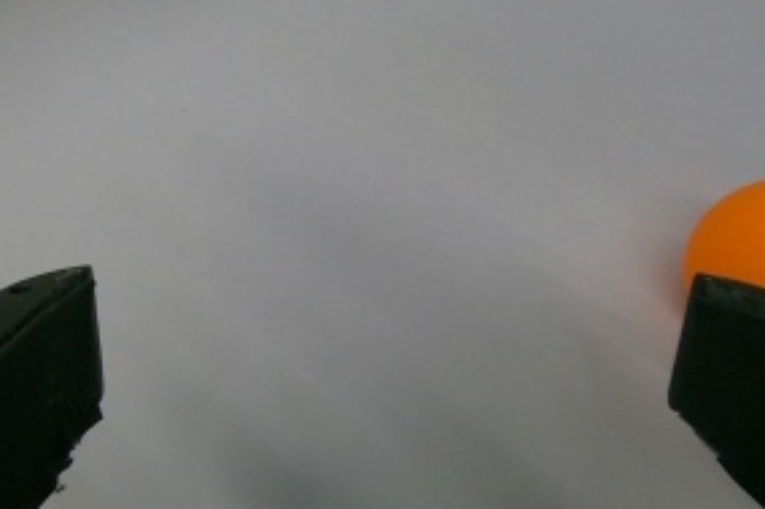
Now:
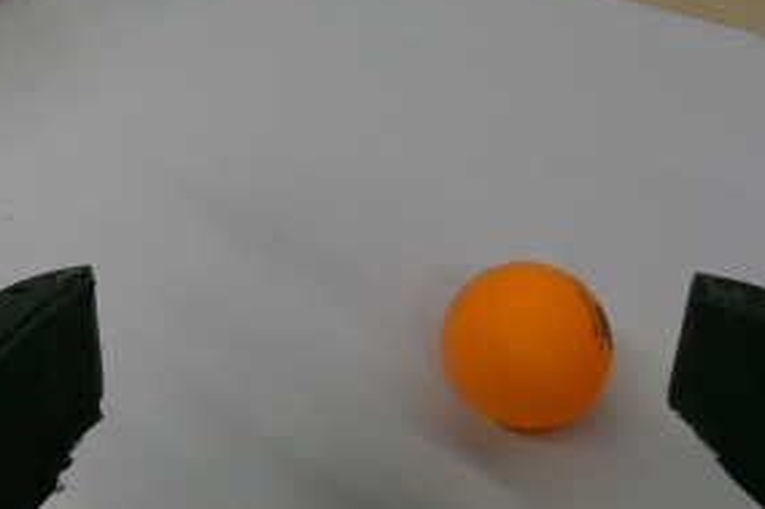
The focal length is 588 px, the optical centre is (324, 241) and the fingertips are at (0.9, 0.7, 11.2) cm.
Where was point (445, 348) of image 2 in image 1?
[690, 268]
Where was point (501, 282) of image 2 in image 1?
out of view
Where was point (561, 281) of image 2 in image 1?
out of view
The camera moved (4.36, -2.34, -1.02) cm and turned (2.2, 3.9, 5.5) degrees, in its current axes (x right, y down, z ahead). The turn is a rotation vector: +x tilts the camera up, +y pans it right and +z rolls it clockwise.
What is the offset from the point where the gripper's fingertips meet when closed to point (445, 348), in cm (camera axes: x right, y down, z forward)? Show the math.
Match in image 1: (690, 268)
Lens distortion: small
With the camera's turn undone = (690, 268) rotated by (-2.2, -3.9, -5.5) degrees = (639, 257)
Shift in x = 639 - 445 = 194 px
Pixels from centre = 639 - 324 = 315 px
Depth = (focal length * move right - pixels from centre * move ahead) / shift = (588 * 4.36 - 315 * (-1.02)) / 194 = (2563.68 - (-321.3)) / 194 = 2884.98 / 194 = 14.9 cm
Right of the camera = (x - centre x) * depth / focal length = (445 - 324) * 14.9 / 588 = 3.1 cm
Down from the camera = (y - centre y) * depth / focal length = (348 - 241) * 14.9 / 588 = 2.7 cm
From the fingertips = (right, down, depth) - fingertips = (3.1, 2.7, 14.9) - (0.9, 0.7, 11.2) = (2.2, 2.0, 3.7) cm
Would the fingertips close on that exact spot? no
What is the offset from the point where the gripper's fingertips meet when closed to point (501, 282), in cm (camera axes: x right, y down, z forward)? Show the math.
Match in image 1: out of view, so can't triangulate
Depth by eye: about 14.0 cm
Right of the camera = (x - centre x) * depth / focal length = (501 - 324) * 14.0 / 588 = 4.2 cm
Down from the camera = (y - centre y) * depth / focal length = (282 - 241) * 14.0 / 588 = 1.0 cm
From the fingertips = (right, down, depth) - fingertips = (4.2, 1.0, 14.0) - (0.9, 0.7, 11.2) = (3.3, 0.3, 2.8) cm
Would the fingertips close on that exact spot? no
